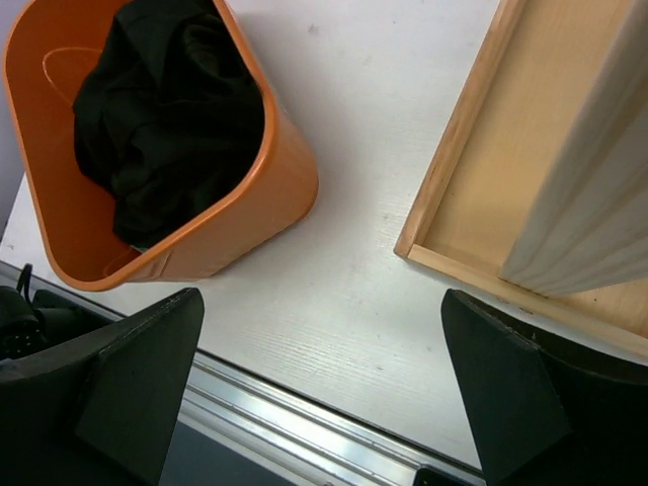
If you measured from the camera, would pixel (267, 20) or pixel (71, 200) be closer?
pixel (71, 200)
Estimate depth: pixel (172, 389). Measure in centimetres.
12.2
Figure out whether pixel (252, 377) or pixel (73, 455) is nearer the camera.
pixel (73, 455)
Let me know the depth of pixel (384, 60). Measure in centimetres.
47.8
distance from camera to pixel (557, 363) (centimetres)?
7.8
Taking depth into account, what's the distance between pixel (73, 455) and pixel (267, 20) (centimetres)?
59.1
